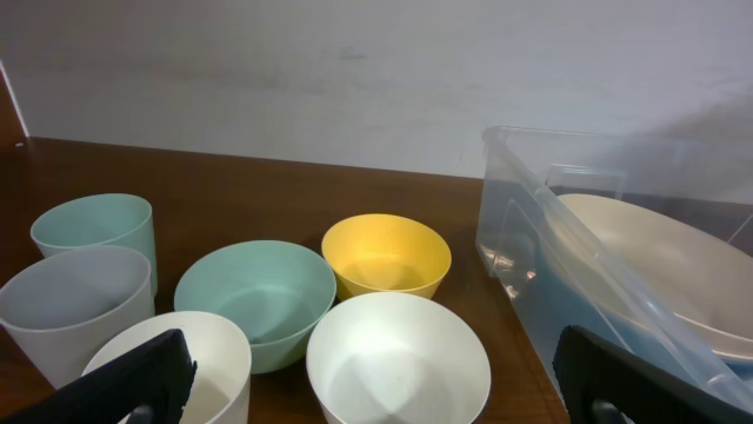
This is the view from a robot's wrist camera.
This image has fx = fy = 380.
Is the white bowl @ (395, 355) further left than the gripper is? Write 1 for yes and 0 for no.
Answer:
0
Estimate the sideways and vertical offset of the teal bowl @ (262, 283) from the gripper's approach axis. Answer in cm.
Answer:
left by 10.4 cm and down by 13.8 cm
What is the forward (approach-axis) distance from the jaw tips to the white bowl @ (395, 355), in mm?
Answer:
146 mm
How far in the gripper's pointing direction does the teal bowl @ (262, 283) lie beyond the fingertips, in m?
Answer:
0.213 m
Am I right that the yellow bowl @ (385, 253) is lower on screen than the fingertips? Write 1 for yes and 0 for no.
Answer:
0
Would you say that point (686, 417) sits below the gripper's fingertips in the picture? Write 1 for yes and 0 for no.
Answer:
1
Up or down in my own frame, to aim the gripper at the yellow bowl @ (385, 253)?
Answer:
down
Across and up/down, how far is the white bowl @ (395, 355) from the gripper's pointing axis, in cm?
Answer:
right by 1.4 cm and down by 15.6 cm
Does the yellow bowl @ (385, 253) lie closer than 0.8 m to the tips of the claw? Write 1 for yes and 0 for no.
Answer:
1
